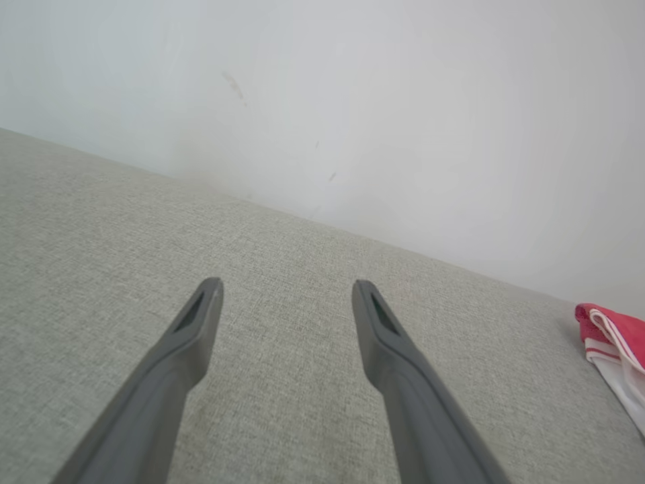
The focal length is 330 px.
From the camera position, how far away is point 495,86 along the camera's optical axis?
391 mm

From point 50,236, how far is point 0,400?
0.11 m

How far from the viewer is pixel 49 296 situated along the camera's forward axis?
142 mm

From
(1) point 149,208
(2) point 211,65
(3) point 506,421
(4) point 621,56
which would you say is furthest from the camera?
(2) point 211,65

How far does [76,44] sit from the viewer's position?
0.47 m

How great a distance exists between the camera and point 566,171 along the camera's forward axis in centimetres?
41.1

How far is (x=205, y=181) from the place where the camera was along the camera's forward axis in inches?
20.43

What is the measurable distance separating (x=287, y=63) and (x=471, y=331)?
0.38 metres

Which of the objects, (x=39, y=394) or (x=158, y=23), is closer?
(x=39, y=394)

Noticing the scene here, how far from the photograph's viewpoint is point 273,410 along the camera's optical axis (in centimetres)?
12.2

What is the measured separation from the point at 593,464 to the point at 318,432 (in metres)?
0.12

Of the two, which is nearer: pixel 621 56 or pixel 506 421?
pixel 506 421

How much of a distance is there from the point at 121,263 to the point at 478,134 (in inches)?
15.91

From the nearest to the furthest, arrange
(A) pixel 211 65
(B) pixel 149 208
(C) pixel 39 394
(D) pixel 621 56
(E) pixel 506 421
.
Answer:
(C) pixel 39 394, (E) pixel 506 421, (B) pixel 149 208, (D) pixel 621 56, (A) pixel 211 65

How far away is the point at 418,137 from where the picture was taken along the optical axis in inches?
16.91

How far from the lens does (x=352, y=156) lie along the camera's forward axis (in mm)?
456

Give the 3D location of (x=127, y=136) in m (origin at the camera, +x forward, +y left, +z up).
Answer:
(0.516, 0.313, 0.170)

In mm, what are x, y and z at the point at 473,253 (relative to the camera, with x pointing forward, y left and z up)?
(477, -208, -16)

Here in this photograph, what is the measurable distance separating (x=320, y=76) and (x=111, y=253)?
13.47 inches

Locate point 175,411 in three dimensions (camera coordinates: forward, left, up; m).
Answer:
(0.069, 0.033, -0.038)

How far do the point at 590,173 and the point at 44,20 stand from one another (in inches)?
30.19

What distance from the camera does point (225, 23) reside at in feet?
1.38
